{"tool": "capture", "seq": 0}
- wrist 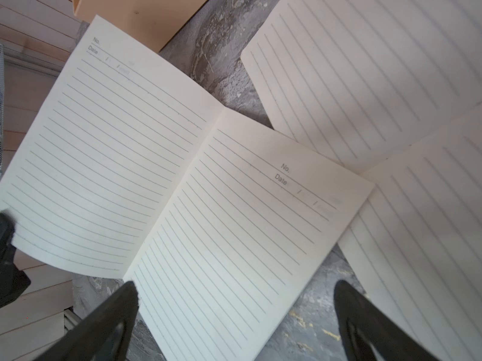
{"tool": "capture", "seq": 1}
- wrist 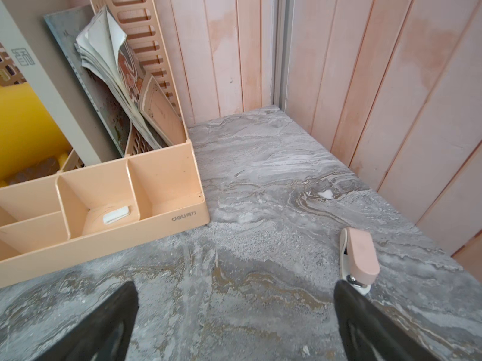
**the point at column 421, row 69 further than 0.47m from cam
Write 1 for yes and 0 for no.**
0

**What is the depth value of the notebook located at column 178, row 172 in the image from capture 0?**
0.218m

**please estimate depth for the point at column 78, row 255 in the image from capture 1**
0.261m

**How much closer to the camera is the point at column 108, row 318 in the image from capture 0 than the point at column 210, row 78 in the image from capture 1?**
0.427m

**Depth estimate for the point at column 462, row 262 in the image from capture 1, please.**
0.265m

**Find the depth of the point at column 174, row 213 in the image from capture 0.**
0.226m

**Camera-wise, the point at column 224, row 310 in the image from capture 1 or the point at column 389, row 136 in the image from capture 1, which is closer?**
the point at column 224, row 310 in the image from capture 1

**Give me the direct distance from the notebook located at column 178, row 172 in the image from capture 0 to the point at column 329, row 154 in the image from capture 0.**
0.150m

